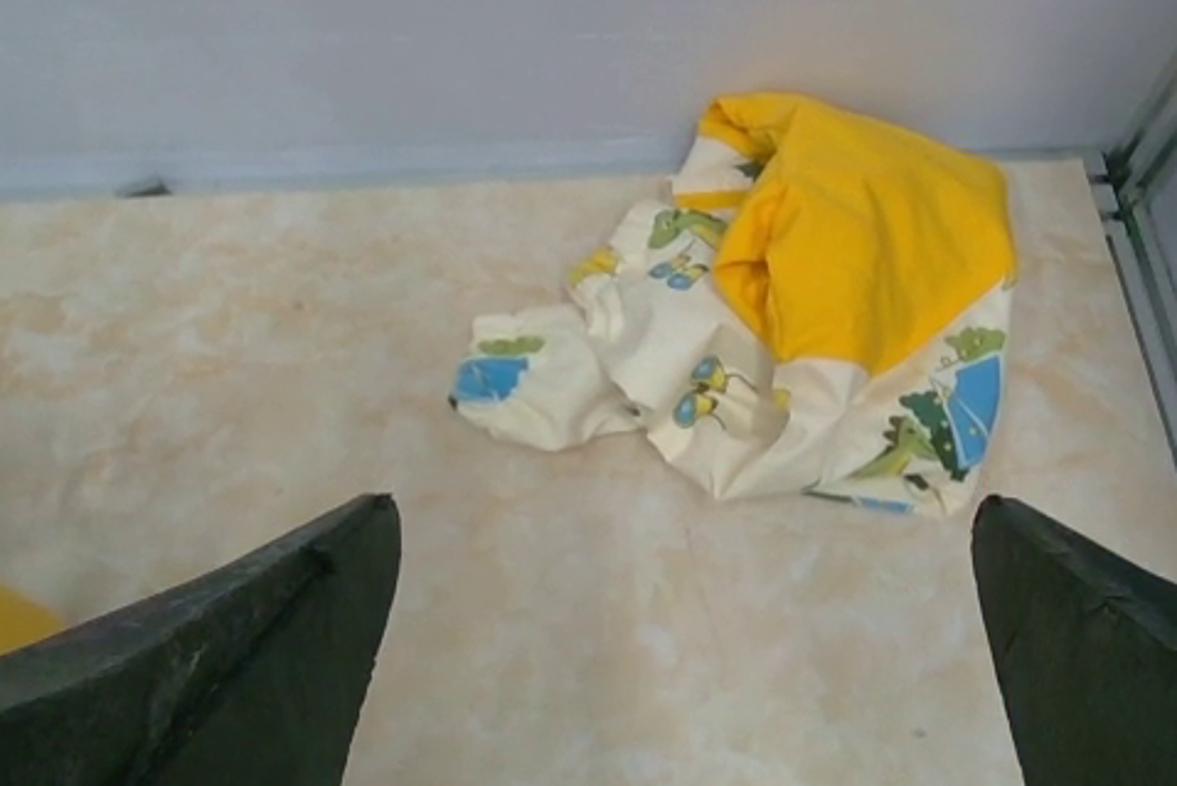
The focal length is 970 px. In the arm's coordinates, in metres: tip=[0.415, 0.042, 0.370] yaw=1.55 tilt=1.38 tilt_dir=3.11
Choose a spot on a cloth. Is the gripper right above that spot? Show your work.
Cloth: at (796, 319)
Going straight down, the gripper lands at: (670, 777)
Error right in the image ≈ 0.056 m
Error up in the image ≈ 0.192 m
Image right, in the arm's axes = (cos(yaw), sin(yaw)) = (cos(1.55), sin(1.55)) = (0.021, 1.000)
Image up, in the arm's axes = (-sin(yaw), cos(yaw)) = (-1.000, 0.021)
Move = error right * image right + error up * image up = 0.056 * (0.021, 1.000) + 0.192 * (-1.000, 0.021) = (-0.191, 0.060) m
Target = tip + move = (0.415, 0.042) + (-0.191, 0.060) = (0.224, 0.102) m
Distance to move = sqrt((-0.191)^2 + 0.060^2) = 0.200 m
Lined up (within 0.02 m)? 0.200 >= 0.02, so no
